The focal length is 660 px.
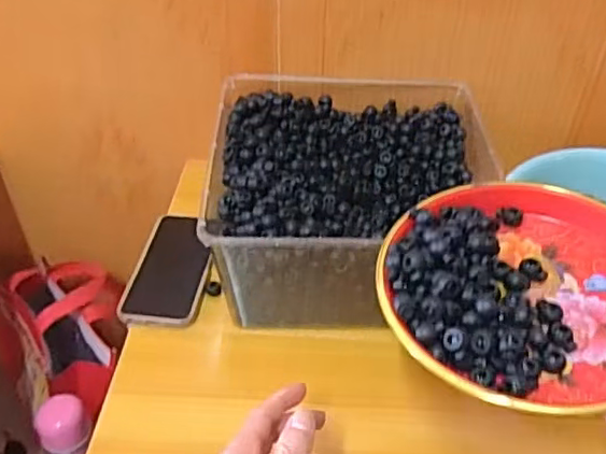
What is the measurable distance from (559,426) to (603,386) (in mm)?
157

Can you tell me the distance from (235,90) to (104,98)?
0.581ft

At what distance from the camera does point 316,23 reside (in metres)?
0.74

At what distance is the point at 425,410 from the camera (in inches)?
23.58

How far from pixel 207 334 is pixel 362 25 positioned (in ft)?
1.23

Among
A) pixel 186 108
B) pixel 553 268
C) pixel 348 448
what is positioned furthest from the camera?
pixel 186 108

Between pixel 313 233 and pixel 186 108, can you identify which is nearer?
pixel 313 233

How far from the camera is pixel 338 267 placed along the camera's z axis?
0.61 metres

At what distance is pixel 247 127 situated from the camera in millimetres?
724

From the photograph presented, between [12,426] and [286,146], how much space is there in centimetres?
70.8

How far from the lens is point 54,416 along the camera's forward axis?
2.782 ft

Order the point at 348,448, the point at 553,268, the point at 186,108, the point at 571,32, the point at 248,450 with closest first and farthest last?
the point at 248,450
the point at 553,268
the point at 348,448
the point at 571,32
the point at 186,108

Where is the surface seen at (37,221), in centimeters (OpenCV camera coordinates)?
(-37.8, -0.8, 97.3)

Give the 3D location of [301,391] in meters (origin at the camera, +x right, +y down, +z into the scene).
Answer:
(-0.001, 0.122, 0.494)

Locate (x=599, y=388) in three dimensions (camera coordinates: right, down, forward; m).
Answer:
(0.198, 0.108, 0.431)

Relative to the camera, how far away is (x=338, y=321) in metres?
0.67

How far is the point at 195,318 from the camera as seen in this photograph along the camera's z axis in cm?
69.1

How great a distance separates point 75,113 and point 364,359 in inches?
19.34

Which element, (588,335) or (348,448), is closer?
(588,335)

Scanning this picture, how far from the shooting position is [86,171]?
91.8cm

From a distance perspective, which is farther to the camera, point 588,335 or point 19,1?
point 19,1

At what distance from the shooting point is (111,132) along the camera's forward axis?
0.86 m

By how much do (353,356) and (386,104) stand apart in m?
0.31
